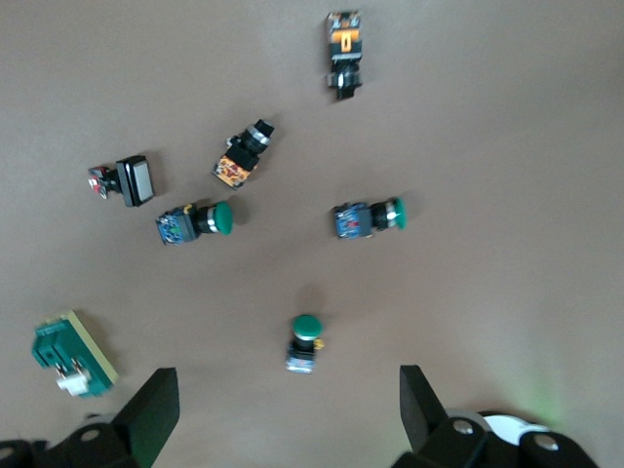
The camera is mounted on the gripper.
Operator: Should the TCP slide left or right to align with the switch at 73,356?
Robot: Left
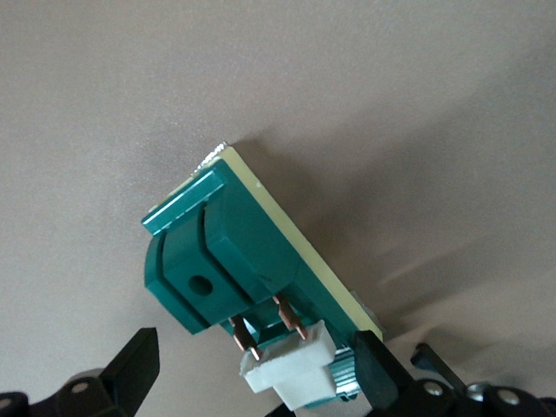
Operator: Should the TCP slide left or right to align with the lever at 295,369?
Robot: Right
